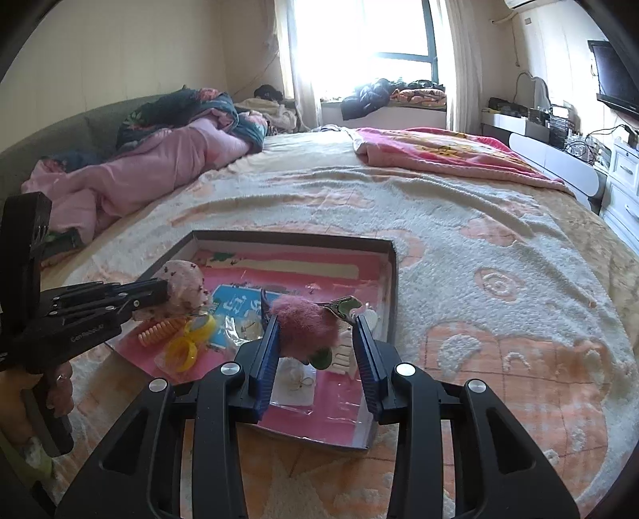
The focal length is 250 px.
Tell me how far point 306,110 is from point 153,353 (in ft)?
8.58

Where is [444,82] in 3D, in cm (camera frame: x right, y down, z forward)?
(142.7, -200.4, 190.4)

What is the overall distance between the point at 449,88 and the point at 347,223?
2.69m

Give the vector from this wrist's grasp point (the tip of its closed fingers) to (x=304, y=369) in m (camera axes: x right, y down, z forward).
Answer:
(-0.010, 0.047, 0.049)

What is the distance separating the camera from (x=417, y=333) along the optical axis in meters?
0.21

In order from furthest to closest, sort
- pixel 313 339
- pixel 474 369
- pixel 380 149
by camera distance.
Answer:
pixel 380 149 > pixel 474 369 > pixel 313 339

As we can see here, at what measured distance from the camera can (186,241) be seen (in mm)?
342

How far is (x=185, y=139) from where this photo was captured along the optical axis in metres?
0.71

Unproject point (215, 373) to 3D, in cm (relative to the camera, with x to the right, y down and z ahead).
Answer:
(-3.3, 3.7, 7.0)

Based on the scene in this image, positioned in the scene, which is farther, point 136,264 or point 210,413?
point 136,264

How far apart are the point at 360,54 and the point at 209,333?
3.39 meters

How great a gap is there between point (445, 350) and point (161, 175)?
88.0 centimetres

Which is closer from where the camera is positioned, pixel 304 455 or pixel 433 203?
pixel 304 455

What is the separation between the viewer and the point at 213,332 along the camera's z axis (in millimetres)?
225

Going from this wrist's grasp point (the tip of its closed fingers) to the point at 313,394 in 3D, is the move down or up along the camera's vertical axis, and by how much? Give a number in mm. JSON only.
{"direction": "down", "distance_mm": 60}

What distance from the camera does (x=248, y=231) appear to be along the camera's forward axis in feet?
1.09

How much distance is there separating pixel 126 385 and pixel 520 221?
62.7 cm

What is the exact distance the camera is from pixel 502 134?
5.370 feet

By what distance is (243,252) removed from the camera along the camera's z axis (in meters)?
0.35

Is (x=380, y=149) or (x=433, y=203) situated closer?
(x=433, y=203)

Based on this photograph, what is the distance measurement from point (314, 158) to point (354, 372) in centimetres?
76.7

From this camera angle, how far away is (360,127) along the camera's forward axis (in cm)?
234.8

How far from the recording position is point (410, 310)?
0.772ft

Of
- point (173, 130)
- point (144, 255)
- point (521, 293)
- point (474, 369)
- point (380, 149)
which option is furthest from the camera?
point (173, 130)

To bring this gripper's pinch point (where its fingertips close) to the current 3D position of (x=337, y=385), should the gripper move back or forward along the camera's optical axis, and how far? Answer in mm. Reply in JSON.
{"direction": "forward", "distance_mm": 49}

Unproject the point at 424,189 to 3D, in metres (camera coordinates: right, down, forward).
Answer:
(0.229, -0.153, 0.469)

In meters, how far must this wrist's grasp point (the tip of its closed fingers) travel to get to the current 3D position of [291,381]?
0.07
